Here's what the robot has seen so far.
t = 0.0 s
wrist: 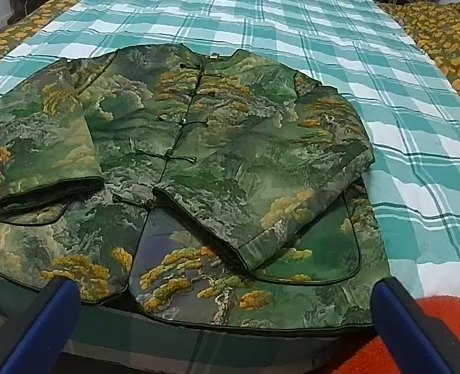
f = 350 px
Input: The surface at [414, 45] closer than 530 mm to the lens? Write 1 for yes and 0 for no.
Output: 0
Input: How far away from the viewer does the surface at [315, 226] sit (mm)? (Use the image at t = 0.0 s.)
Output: 412
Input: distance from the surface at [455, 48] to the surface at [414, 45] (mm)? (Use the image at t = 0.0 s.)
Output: 167
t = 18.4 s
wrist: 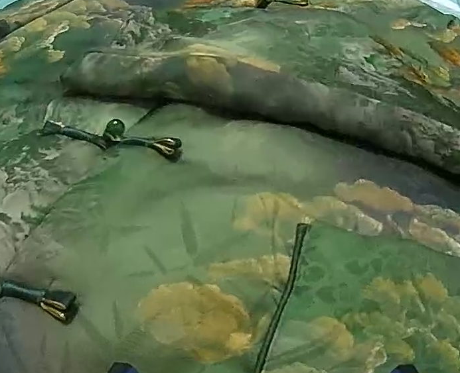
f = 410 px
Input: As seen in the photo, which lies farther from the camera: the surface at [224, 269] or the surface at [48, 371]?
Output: surface at [224, 269]
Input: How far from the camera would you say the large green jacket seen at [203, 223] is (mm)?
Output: 155
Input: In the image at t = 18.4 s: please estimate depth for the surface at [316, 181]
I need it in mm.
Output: 175
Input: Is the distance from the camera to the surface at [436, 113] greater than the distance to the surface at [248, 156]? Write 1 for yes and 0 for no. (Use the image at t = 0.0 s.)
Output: 1
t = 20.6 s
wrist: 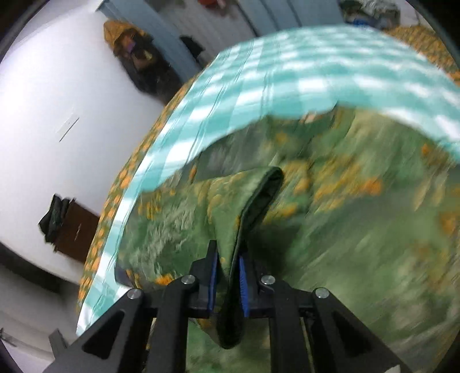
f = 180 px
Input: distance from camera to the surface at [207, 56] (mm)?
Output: 2806
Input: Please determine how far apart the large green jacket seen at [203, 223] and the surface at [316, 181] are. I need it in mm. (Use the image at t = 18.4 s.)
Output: 54
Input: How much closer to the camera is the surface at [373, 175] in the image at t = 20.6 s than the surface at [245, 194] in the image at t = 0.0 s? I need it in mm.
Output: 255
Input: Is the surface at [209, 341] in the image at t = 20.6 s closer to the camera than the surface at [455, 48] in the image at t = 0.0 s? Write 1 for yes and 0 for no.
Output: 1
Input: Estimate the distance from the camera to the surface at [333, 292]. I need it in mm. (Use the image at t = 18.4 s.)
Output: 132
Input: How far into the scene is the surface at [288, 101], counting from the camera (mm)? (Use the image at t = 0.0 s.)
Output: 635
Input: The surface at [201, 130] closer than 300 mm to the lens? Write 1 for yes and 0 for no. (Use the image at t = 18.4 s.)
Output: 1
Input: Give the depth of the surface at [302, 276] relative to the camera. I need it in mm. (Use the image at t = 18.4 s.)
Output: 138
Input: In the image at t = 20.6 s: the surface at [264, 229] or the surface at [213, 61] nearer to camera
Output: surface at [264, 229]
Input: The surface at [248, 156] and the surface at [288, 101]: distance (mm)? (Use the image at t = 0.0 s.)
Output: 222
